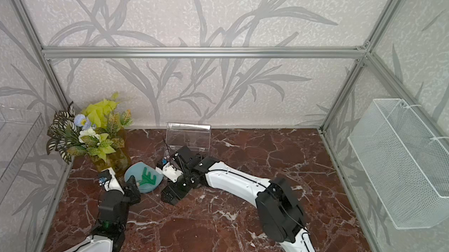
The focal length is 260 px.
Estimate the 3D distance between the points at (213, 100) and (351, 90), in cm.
57.0
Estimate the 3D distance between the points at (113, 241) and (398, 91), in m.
0.948
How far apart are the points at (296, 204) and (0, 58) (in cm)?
93.0
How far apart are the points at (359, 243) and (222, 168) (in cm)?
58.7
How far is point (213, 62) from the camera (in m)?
1.021
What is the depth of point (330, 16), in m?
0.890
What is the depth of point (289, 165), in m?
1.101
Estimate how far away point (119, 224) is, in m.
0.707
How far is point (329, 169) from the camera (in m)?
1.082
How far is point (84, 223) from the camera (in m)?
0.936
